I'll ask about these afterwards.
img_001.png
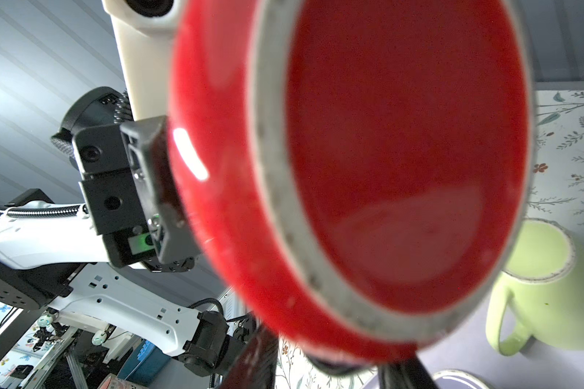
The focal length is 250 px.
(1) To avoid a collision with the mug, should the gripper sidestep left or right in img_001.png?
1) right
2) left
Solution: 2
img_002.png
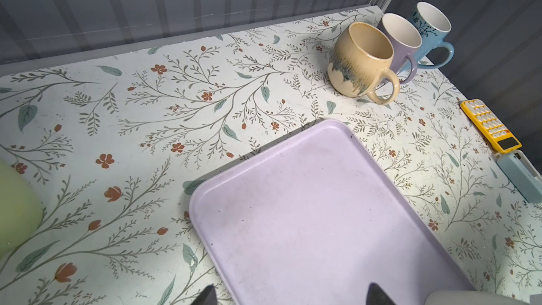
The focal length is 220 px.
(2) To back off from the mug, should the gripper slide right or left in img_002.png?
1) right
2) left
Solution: 2
